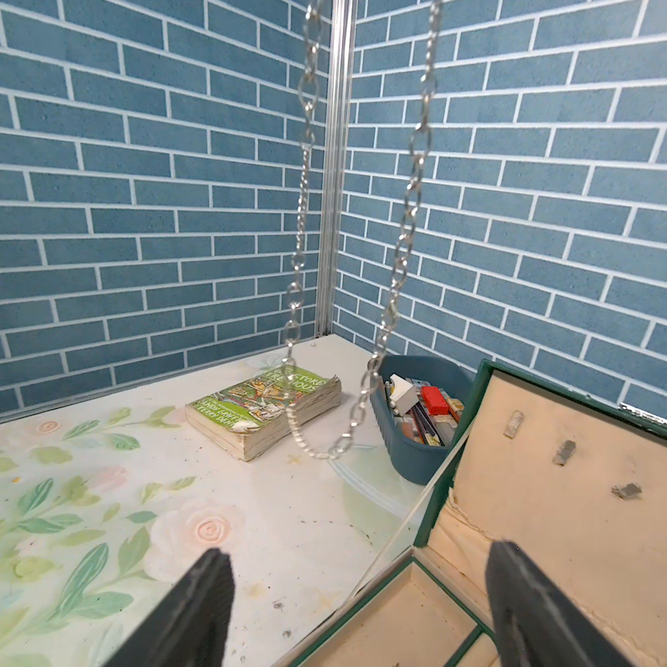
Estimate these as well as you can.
Q1. How deep is the box at <620, 492> relative to the fingertips, in the gripper's pointing direction, in m?
A1. Approx. 0.127 metres.

Q2. What lateral offset do the fingertips have to make up to be aligned with the box at <620, 492>, in m?
A2. Approximately 0.184 metres right.

